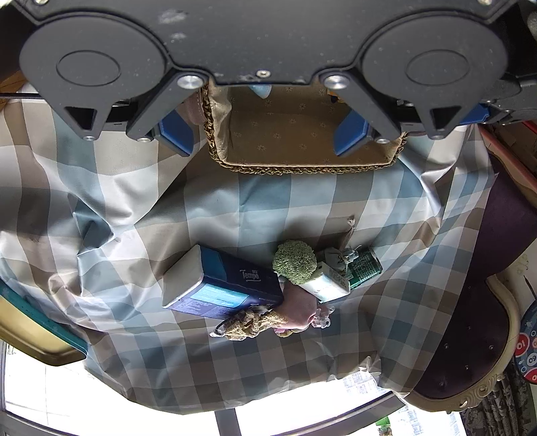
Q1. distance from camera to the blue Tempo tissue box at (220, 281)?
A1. 0.302 m

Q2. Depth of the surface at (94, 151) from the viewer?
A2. 0.179 m

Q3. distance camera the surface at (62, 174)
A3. 0.198 m

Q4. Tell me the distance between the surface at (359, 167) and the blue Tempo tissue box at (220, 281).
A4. 0.222 m

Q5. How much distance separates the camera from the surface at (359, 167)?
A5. 0.289 m

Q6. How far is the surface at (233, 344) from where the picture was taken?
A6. 0.606 m

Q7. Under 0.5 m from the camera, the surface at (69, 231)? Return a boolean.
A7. true

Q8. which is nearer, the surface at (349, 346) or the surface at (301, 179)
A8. the surface at (301, 179)

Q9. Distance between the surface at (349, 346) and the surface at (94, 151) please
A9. 0.752 m

